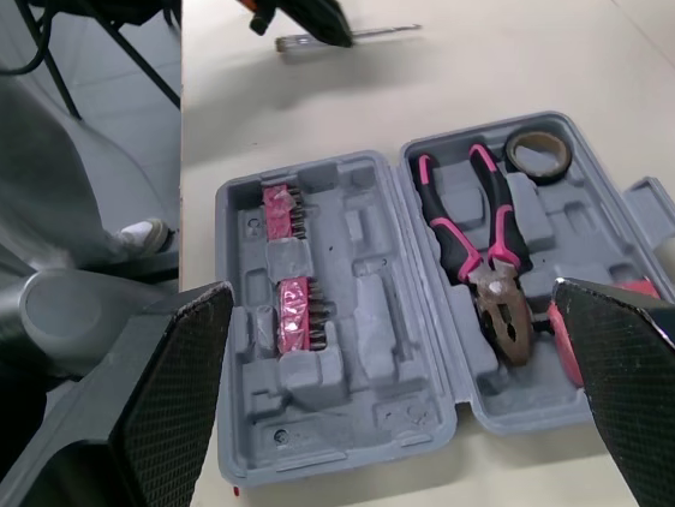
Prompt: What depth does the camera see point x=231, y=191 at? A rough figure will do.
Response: about 13 inches

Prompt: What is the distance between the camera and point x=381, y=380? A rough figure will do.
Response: about 10 inches

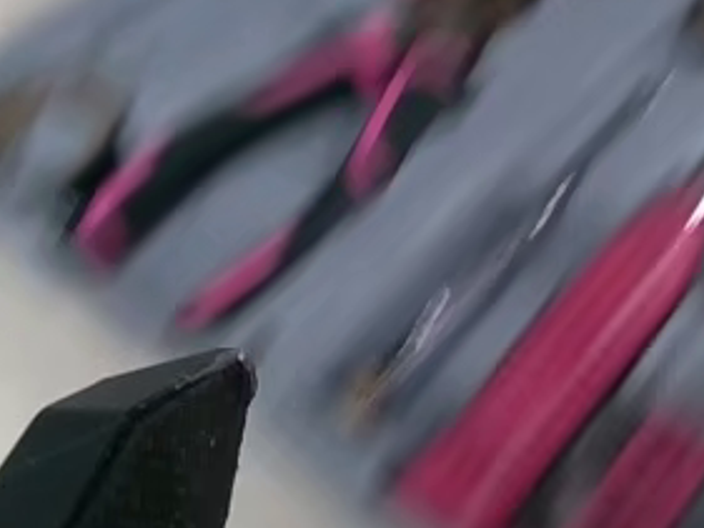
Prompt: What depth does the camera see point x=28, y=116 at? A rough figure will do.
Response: about 11 inches

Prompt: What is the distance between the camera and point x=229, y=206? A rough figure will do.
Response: about 10 inches

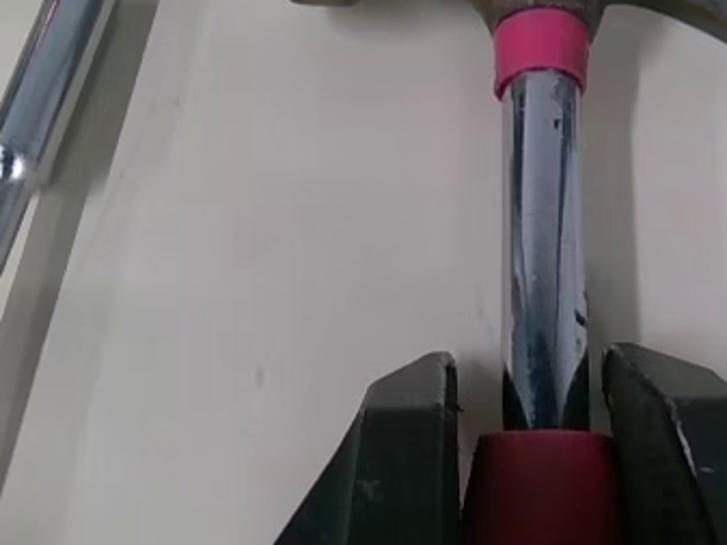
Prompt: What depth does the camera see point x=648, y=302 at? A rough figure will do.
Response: about 4 inches

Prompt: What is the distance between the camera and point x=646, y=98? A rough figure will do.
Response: about 4 inches

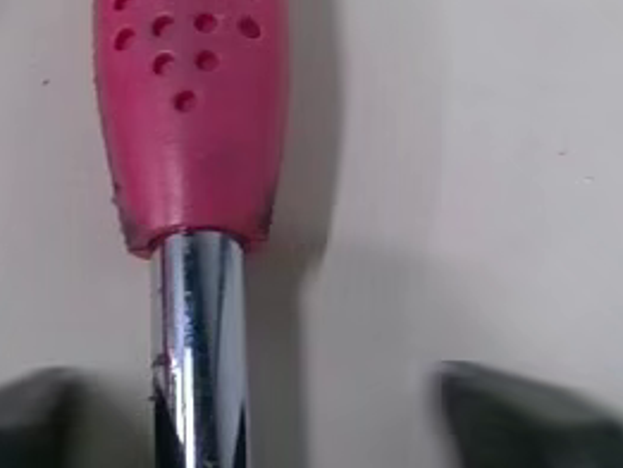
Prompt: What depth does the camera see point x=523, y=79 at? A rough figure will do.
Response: about 5 inches

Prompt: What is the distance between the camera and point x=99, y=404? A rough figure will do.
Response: about 4 inches

